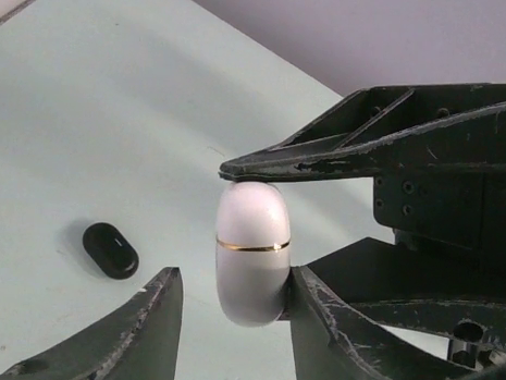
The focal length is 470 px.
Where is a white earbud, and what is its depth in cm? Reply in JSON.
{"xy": [253, 218], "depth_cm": 13.8}
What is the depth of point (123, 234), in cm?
51.3
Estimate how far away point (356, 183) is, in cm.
68.7
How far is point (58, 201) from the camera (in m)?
0.502
